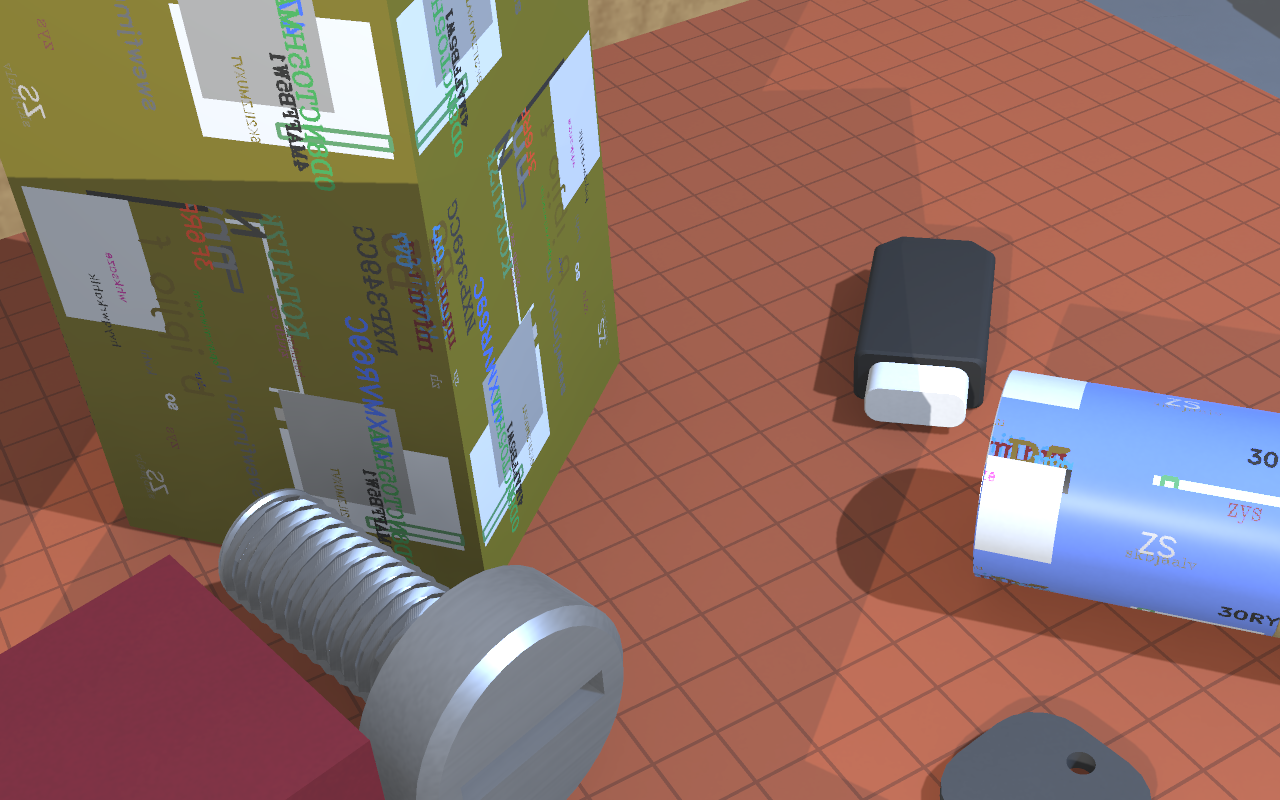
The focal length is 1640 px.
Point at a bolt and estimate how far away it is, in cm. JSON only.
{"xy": [458, 674], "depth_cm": 20.5}
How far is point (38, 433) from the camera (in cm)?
30.7
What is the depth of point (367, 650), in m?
0.225
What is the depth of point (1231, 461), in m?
0.233
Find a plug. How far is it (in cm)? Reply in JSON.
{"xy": [925, 331], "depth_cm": 29.5}
